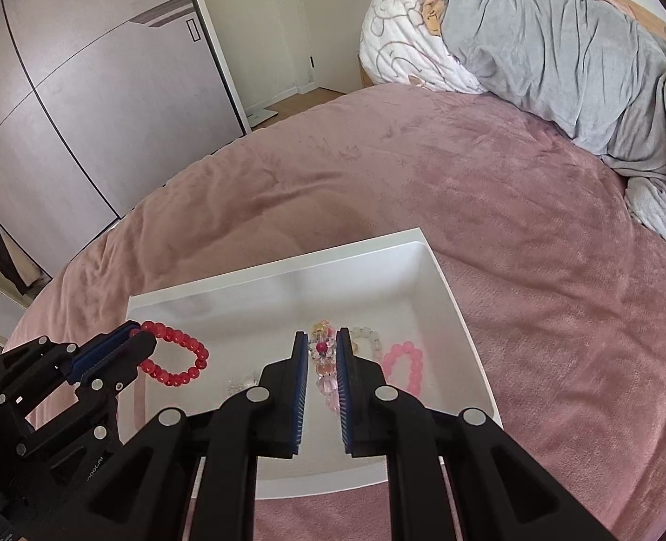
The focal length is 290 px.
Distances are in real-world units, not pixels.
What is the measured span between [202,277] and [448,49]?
0.718 meters

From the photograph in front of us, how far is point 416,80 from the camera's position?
2.001 feet

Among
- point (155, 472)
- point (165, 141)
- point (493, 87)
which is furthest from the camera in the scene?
point (165, 141)

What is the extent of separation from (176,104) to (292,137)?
118.5 cm

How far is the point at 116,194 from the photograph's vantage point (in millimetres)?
1222

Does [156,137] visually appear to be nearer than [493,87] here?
No

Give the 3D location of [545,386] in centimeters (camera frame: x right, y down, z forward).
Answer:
(21.8, 11.9, 21.4)

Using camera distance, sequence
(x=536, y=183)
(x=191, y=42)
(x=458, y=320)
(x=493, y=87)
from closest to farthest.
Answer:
(x=458, y=320)
(x=536, y=183)
(x=493, y=87)
(x=191, y=42)

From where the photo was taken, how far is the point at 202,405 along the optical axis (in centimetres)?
26.8

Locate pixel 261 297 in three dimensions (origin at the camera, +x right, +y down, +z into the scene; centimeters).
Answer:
(-6.5, 2.5, 25.4)

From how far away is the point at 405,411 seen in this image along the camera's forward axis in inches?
2.73

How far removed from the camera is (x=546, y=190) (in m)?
0.377

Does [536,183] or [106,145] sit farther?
[106,145]

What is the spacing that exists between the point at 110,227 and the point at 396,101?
5.353 feet

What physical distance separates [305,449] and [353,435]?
21.5 centimetres

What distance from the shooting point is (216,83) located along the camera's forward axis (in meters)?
1.225

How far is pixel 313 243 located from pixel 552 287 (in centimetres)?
31.7

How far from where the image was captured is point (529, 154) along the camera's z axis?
435mm

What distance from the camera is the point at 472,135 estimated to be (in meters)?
0.477

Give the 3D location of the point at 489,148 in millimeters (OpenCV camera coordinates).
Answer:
(299, -229, 449)

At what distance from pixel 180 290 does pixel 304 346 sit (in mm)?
176

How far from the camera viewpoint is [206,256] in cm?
37.2

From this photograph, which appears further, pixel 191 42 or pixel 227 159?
pixel 191 42
